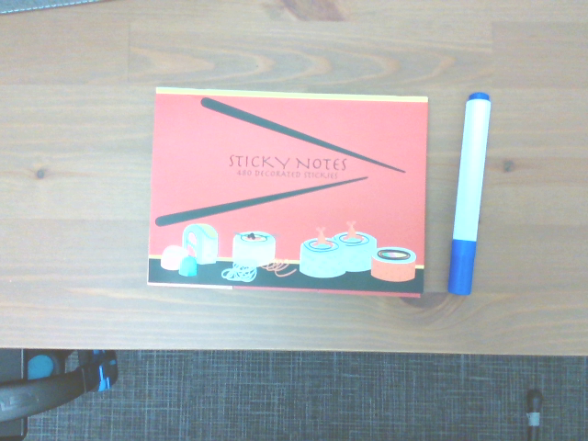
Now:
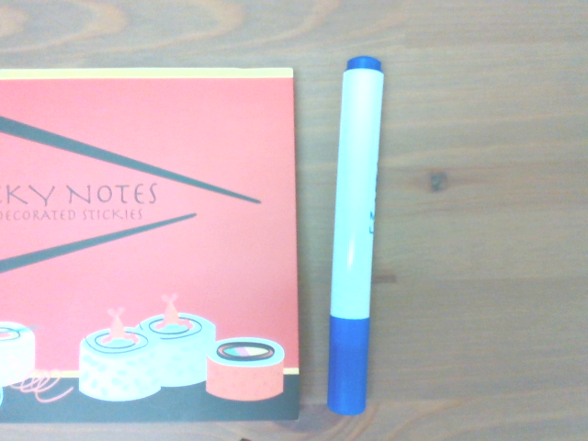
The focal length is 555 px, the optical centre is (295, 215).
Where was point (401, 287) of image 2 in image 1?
[483, 226]
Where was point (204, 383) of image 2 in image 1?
[370, 271]
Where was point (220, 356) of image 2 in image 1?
[379, 257]
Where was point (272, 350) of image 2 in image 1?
[409, 255]
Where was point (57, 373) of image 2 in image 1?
[287, 261]
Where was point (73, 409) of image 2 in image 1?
[296, 281]
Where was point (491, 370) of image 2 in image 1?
[534, 278]
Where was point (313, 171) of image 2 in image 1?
[434, 156]
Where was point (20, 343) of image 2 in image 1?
[267, 243]
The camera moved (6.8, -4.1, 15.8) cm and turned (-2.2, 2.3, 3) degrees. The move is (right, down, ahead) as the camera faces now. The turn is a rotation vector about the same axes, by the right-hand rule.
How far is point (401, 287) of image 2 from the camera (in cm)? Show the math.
In image 1: (483, 226)
Lens distortion: small
With the camera's turn undone = (483, 226) rotated by (2.2, -2.3, -3) degrees = (458, 196)
Shift in y = 196 - 287 = -91 px
Pixels from centre = 196 - 215 = -19 px
Depth = (focal length * move down - pixels from centre * move ahead) / shift = (555 * (-4.1) - (-19) * 15.8) / (-91) = (-2275.5 - (-300.2)) / (-91) = -1975.3 / (-91) = 21.7 cm
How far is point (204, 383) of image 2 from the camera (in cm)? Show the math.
In image 1: (370, 271)
Lens distortion: small
With the camera's turn undone = (370, 271) rotated by (2.2, -2.3, -3) degrees = (349, 246)
Shift in x = 349 - 204 = 145 px
Pixels from centre = 349 - 295 = 54 px
Depth = (focal length * move right - pixels from centre * move ahead) / shift = (555 * 6.8 - 54 * 15.8) / 145 = (3774 - 853.2) / 145 = 2920.8 / 145 = 20.1 cm
